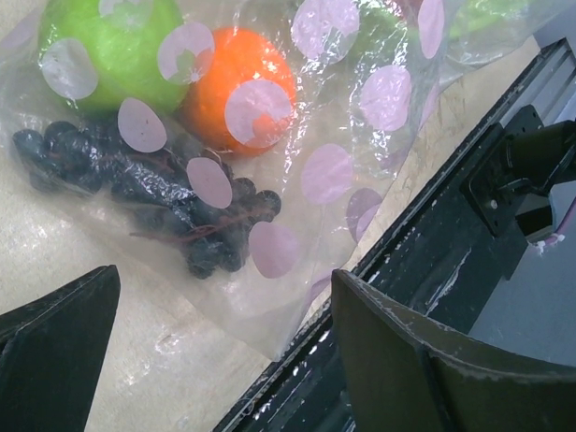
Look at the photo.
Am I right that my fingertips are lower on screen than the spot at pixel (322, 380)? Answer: No.
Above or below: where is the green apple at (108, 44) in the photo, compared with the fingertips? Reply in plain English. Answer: The green apple at (108, 44) appears above the fingertips in the photo.
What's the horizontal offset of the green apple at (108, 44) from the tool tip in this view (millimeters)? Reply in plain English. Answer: For the fingers to line up with the green apple at (108, 44), the hand should shift 52mm left.
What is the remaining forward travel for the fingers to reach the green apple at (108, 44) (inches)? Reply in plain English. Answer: The approach depth from the fingertips to the green apple at (108, 44) is about 3.5in.
